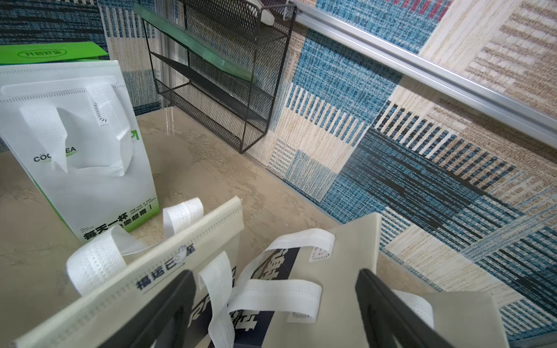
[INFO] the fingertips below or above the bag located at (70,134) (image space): below
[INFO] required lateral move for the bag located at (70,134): left
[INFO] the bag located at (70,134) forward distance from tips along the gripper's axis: 15.6 cm
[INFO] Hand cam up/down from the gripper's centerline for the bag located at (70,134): up
